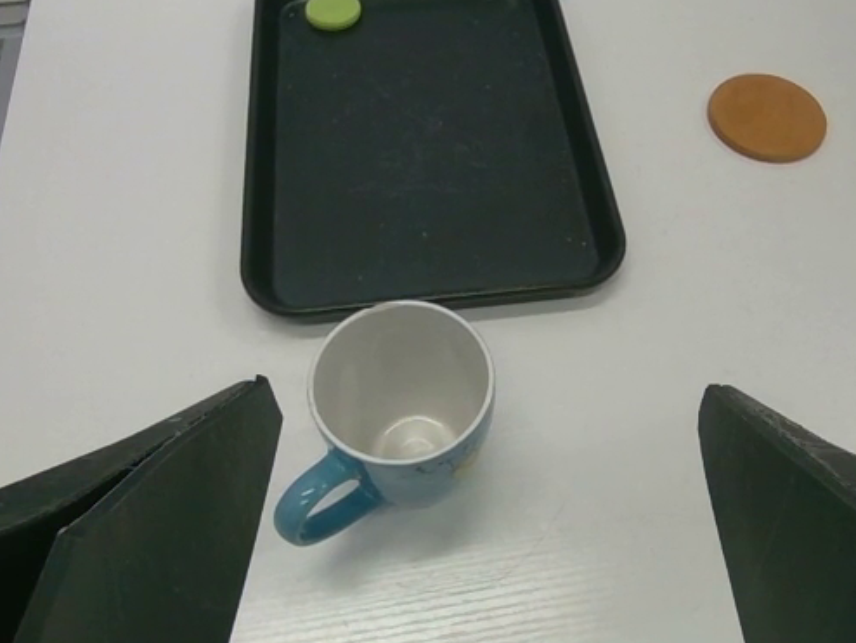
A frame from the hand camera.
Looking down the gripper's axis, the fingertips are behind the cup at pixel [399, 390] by 14.0 cm.
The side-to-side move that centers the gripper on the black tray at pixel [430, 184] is 5.8 cm left.
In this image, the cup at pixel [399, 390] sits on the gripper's left.
